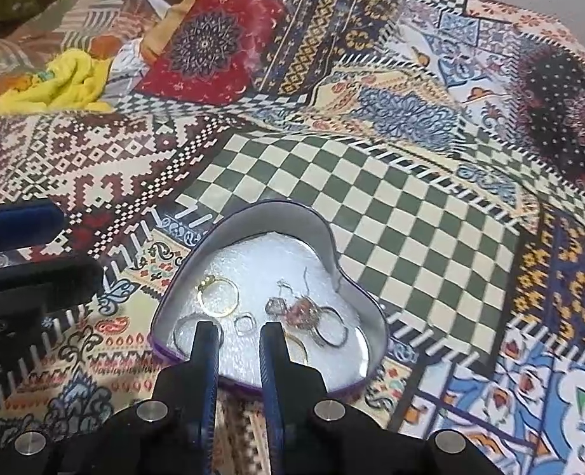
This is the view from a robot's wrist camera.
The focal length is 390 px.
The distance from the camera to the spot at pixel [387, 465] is 6.5 centimeters.
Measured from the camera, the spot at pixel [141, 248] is 21.7 centimeters away.
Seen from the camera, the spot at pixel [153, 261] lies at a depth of 21.4 centimeters.
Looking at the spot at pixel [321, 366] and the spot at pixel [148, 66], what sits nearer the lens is the spot at pixel [321, 366].
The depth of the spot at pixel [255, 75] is 47.8 centimeters.
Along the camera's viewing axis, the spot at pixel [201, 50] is 49.7 centimeters out.
